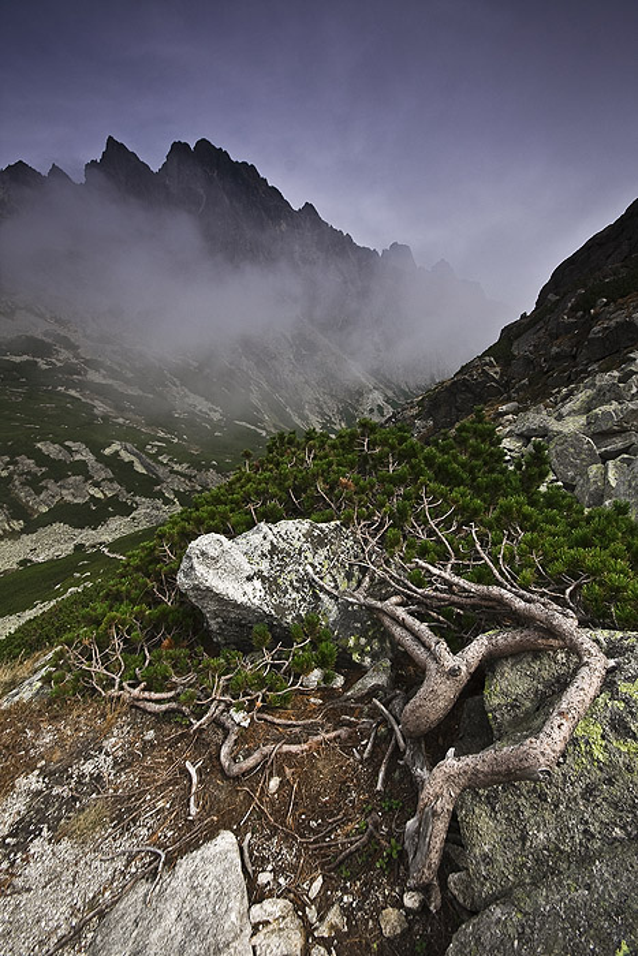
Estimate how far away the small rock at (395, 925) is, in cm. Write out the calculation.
Edge pixels: (392, 907), (392, 939)
Actual span ≈ 30.5 cm
Span in the image = 939 - 907 = 32 px
Focal length ≈ 370 px
Distance = focal length · actual span / span in the image = 370 · 30.5 / 32 = 352.7 cm
